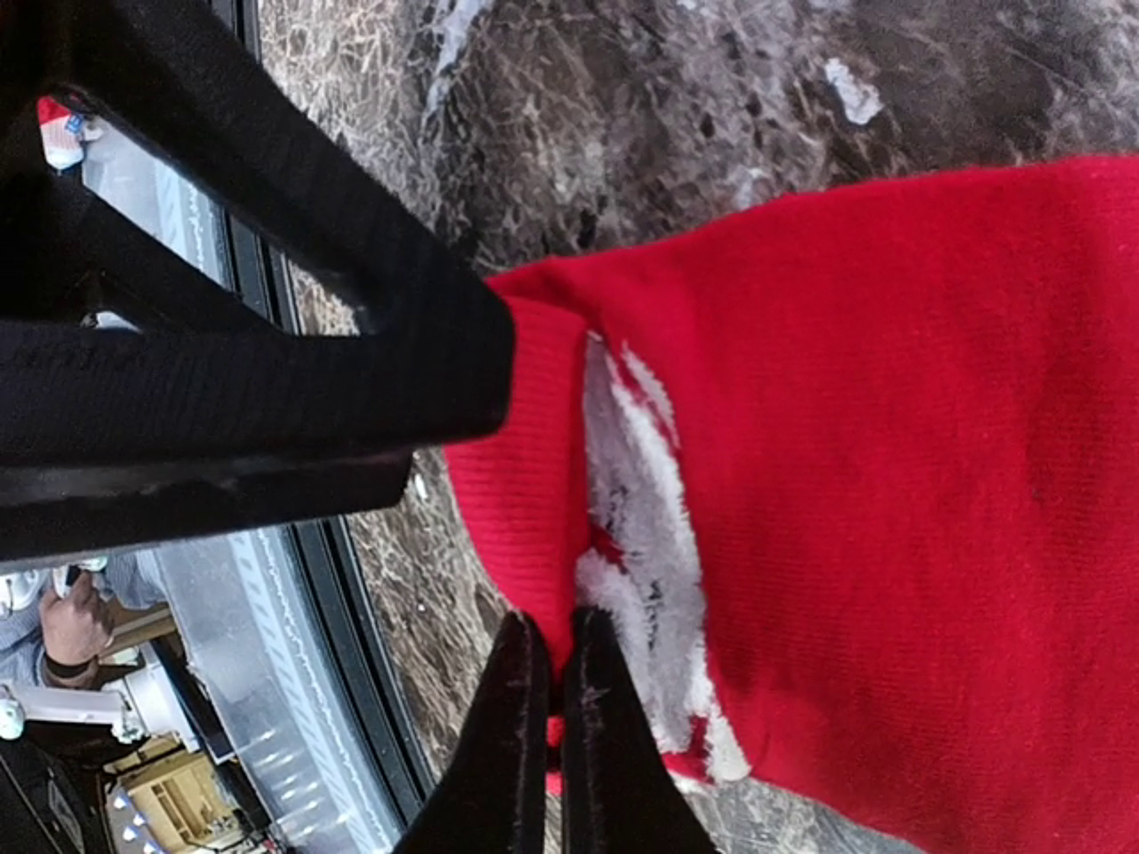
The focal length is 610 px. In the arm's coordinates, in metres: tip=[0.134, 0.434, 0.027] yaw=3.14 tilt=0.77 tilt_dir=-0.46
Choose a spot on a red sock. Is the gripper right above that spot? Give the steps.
Red sock: at (821, 436)
Going straight down, the gripper lands at: (601, 616)
Offset right in the picture ≈ 0.028 m
Offset up in the picture ≈ 0.034 m
Picture right, in the arm's axes = (cos(yaw), sin(yaw)) = (cos(3.14), sin(3.14)) = (-1.000, 0.002)
Picture up, in the arm's axes = (-sin(yaw), cos(yaw)) = (-0.002, -1.000)
Move = offset right * picture right + offset up * picture up = 0.028 * (-1.000, 0.002) + 0.034 * (-0.002, -1.000) = (-0.028, -0.034) m
Target = tip + move = (0.134, 0.434) + (-0.028, -0.034) = (0.106, 0.400) m
Distance to move = sqrt((-0.028)^2 + (-0.034)^2) = 0.044 m
Lined up (within 0.02 m)? 0.044 >= 0.02, so no
